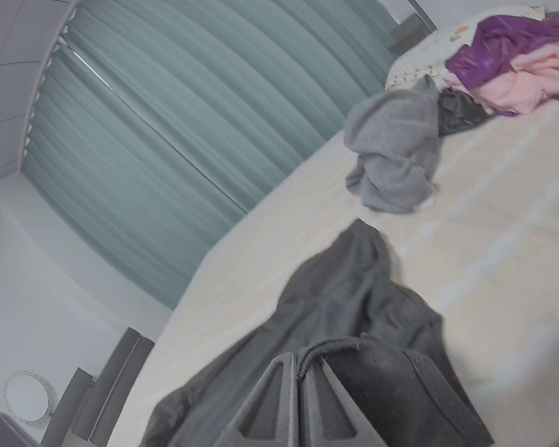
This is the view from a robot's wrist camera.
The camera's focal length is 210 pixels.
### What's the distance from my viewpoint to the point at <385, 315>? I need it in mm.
The camera is 163 millimeters from the point at <385, 315>.

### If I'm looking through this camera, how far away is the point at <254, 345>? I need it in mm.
Depth: 274 millimeters.

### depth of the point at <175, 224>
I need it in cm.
The depth is 175.7 centimeters.

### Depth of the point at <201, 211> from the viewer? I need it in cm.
Estimated at 168.7 centimeters.

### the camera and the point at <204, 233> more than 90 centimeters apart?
Yes.

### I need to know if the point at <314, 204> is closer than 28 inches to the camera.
Yes.

